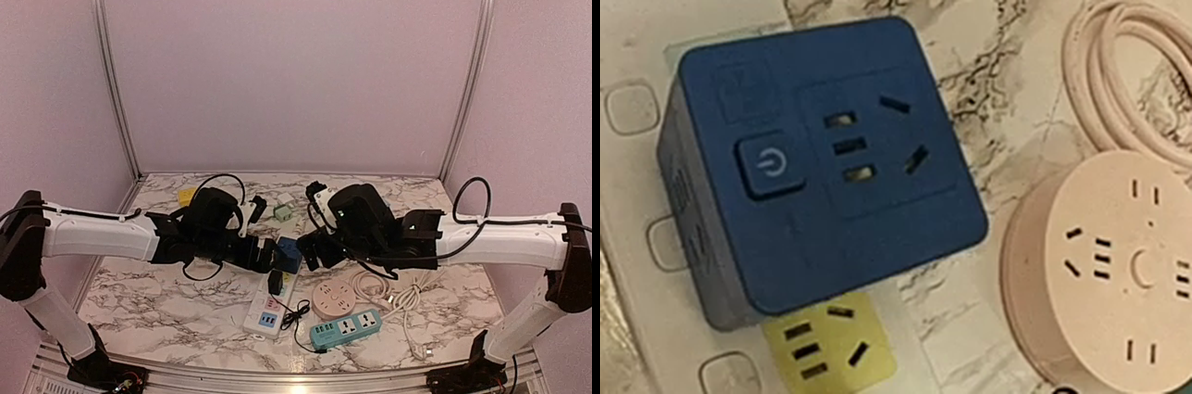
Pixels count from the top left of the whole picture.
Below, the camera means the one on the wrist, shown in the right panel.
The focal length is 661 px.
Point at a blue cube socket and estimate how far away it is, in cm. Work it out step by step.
Location: (837, 204)
Edge pixels: (766, 38), (854, 289)
Apparent size = sqrt((854 - 766)^2 + (289 - 38)^2) = 266 px
Actual size: about 5.7 cm
Distance from the camera = focal length * actual size / apparent size = 661 * 5.7 / 266 = 14.2 cm
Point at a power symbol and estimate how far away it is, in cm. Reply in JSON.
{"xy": [766, 166], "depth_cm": 13.1}
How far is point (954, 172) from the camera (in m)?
0.150
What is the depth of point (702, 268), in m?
0.159
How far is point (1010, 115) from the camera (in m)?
0.279
